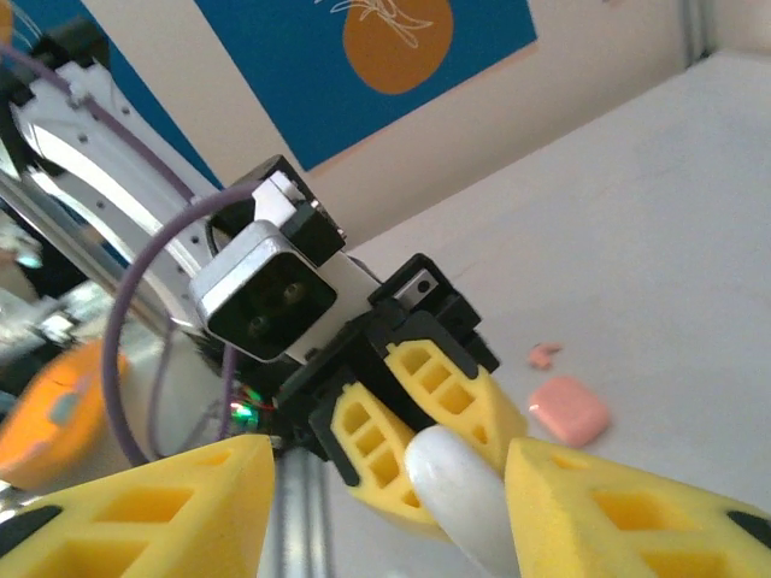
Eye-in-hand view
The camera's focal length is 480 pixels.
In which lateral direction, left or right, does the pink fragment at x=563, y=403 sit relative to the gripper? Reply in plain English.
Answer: The answer is right.
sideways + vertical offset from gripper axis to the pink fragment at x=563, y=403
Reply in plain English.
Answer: It's 0.140 m to the right and 0.178 m down in the gripper's frame.
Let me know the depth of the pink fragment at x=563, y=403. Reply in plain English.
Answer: 0.376 m, roughly.
